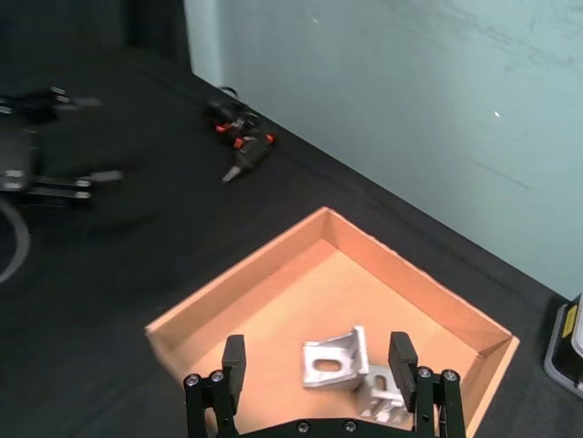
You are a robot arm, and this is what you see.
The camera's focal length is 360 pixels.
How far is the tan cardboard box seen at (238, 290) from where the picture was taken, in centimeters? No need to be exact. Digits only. 31
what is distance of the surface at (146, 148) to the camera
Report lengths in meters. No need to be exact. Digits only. 0.47
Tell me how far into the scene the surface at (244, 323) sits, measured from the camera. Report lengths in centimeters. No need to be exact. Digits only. 30
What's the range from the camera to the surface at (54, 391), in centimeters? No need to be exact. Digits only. 25
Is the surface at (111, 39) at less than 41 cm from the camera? Nope
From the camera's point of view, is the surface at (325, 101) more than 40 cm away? Yep
